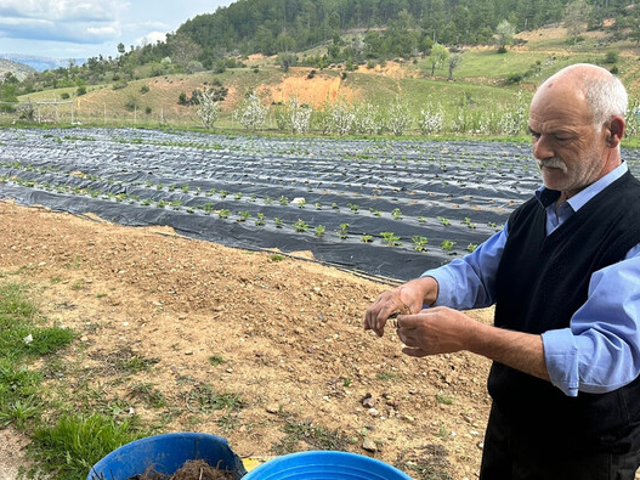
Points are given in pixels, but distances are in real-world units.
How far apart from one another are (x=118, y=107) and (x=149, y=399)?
55.2 meters

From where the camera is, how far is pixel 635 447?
5.37 feet

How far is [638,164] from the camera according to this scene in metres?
16.3

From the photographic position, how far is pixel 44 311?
16.6ft

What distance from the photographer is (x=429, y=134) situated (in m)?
34.5

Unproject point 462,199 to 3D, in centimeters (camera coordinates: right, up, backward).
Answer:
(274, 77, -1069)

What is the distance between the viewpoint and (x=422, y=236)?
26.8ft

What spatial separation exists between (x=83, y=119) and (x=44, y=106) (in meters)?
7.70

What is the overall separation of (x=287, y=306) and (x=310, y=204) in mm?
5264

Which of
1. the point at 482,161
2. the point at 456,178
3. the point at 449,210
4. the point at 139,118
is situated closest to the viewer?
the point at 449,210

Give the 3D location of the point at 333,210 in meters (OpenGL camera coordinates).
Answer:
(0.23, 0.51, -9.68)

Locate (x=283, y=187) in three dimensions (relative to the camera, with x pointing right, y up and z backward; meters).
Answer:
(-0.77, 1.10, -11.53)

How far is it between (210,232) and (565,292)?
24.6ft

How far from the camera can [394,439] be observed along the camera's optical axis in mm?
3379

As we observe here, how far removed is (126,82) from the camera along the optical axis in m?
62.2

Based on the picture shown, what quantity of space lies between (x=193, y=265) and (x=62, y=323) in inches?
63.5

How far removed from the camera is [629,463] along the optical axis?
1637 millimetres

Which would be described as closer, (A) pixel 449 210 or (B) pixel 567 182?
(B) pixel 567 182

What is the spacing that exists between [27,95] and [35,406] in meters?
65.6

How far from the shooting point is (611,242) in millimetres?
1480

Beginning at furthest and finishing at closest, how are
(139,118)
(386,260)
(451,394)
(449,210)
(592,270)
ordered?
(139,118) > (449,210) > (386,260) > (451,394) > (592,270)
